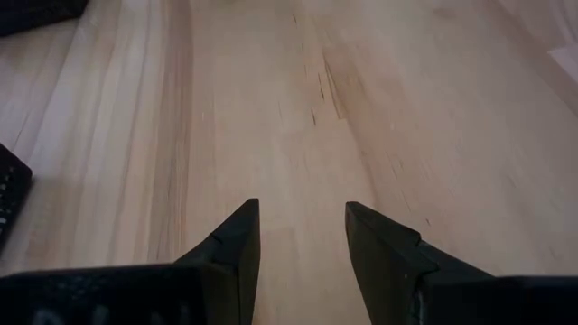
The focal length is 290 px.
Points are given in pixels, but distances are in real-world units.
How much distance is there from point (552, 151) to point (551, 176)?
0.016 m

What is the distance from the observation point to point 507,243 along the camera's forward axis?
142mm

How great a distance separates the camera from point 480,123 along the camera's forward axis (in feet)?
0.577

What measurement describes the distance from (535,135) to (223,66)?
224 mm

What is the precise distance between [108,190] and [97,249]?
1.71 inches

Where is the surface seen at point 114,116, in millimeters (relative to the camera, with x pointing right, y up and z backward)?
(-149, 41, -245)

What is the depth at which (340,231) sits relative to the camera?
161mm

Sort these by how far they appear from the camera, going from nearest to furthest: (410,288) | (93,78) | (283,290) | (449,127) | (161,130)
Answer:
1. (410,288)
2. (283,290)
3. (449,127)
4. (161,130)
5. (93,78)

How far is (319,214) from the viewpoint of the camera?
0.169m

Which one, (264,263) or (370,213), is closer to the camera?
(370,213)

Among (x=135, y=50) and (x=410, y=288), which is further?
(x=135, y=50)

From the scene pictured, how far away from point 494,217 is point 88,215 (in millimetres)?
250

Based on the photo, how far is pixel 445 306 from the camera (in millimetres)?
52

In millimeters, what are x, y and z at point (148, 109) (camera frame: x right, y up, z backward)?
(-118, 46, -241)

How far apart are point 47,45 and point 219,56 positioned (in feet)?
0.734

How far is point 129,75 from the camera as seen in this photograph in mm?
269

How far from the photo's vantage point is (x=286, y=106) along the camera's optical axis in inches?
8.38

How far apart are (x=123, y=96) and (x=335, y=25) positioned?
194mm

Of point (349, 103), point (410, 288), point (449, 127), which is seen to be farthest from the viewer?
point (349, 103)

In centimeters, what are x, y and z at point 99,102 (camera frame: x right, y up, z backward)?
(-17.1, 5.6, -25.8)

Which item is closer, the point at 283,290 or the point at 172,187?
the point at 283,290

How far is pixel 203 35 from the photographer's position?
276mm

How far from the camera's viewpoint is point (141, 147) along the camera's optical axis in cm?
22.2
